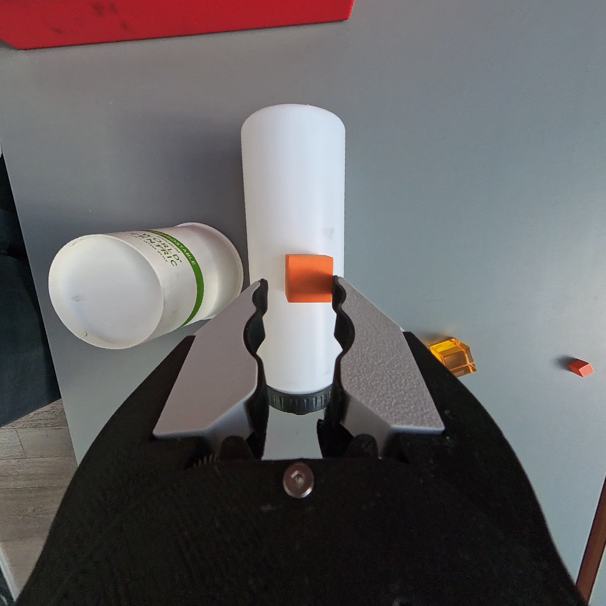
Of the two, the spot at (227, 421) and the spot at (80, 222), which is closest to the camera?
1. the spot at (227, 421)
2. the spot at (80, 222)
1
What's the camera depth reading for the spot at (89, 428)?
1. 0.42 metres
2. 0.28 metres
2
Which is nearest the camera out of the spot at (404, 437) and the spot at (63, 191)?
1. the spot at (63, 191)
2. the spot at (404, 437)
2
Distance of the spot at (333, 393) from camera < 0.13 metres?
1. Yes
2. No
1
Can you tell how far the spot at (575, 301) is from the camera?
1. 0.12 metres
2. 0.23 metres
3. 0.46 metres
2
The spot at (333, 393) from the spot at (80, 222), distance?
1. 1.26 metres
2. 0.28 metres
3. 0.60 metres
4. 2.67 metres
2
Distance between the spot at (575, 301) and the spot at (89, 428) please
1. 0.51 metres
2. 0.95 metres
1
